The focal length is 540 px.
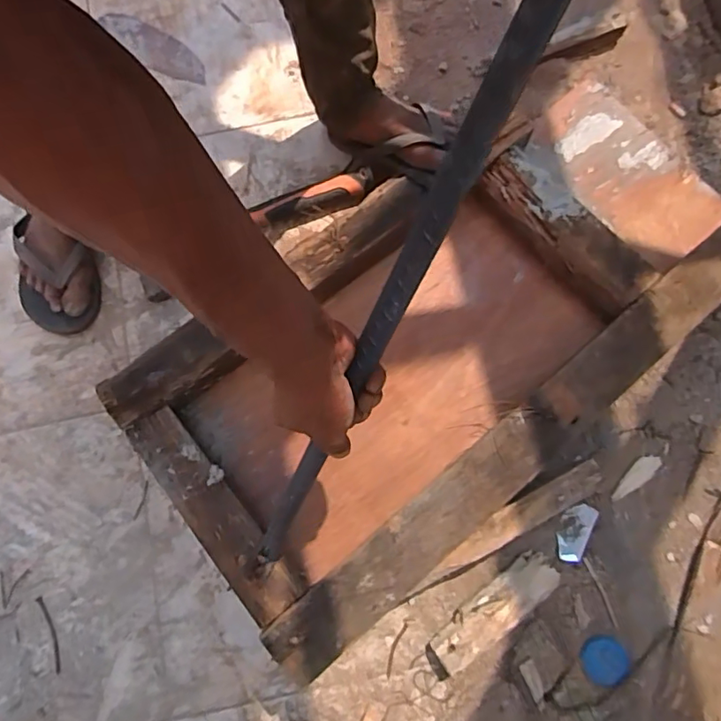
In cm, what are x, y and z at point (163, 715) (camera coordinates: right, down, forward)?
(-24.1, 43.2, 66.2)

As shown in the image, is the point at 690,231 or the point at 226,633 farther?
the point at 690,231

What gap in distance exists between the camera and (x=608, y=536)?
0.698m

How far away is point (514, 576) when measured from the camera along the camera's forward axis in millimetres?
673

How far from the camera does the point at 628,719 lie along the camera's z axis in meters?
0.647

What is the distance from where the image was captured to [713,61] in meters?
0.843

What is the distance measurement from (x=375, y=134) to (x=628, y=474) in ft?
1.842

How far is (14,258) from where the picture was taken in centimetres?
80.1

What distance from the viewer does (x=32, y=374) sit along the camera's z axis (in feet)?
2.511

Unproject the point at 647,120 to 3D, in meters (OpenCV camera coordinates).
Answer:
(0.438, -0.367, 0.830)

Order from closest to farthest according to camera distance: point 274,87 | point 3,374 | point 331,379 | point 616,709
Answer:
point 331,379 → point 616,709 → point 3,374 → point 274,87

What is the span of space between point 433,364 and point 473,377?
5.5cm

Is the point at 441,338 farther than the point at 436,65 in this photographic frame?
No

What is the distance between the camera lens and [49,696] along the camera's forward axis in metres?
0.658

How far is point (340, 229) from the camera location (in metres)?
0.722

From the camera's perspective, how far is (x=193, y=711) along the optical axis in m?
0.663

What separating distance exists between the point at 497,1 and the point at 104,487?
962 mm

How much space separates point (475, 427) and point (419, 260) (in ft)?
1.314

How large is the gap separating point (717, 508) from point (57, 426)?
2.881 feet

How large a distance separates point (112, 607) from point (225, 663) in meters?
0.162

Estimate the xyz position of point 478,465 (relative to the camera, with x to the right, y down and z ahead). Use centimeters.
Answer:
(13.5, 12.0, 62.2)

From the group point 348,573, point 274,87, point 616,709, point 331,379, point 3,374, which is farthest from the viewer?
point 274,87
